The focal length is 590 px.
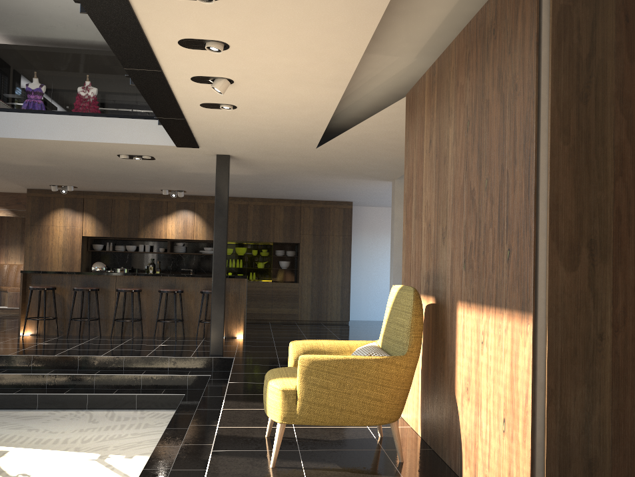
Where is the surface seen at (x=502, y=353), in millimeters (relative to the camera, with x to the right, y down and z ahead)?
(910, 565, 2896)

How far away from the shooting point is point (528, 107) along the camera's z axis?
107 inches

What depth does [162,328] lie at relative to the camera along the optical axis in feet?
32.0

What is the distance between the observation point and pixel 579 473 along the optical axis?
2.57m

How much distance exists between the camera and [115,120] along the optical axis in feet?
24.4

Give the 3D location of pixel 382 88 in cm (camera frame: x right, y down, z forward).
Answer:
(65, -150, 592)

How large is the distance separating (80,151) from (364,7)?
19.2ft

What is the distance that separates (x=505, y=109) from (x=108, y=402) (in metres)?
5.90

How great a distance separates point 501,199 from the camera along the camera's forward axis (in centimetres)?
297

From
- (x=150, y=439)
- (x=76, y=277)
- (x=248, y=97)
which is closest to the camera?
(x=248, y=97)

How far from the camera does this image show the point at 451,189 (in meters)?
3.75

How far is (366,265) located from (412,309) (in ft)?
33.7

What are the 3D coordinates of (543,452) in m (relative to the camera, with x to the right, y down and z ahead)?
(0.99, 0.94, 2.58)

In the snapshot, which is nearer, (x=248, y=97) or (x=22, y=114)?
(x=248, y=97)

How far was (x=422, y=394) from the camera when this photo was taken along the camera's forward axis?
13.9ft

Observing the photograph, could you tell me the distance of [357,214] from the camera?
14.0 meters

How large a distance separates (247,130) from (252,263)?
6.94 meters

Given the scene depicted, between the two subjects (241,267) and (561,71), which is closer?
(561,71)

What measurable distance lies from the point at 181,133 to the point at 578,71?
4.88 meters

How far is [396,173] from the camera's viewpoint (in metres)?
9.10

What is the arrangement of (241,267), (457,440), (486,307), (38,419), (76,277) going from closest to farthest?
(486,307)
(457,440)
(38,419)
(76,277)
(241,267)

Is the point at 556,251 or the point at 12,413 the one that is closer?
the point at 556,251

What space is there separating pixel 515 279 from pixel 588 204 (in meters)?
0.46
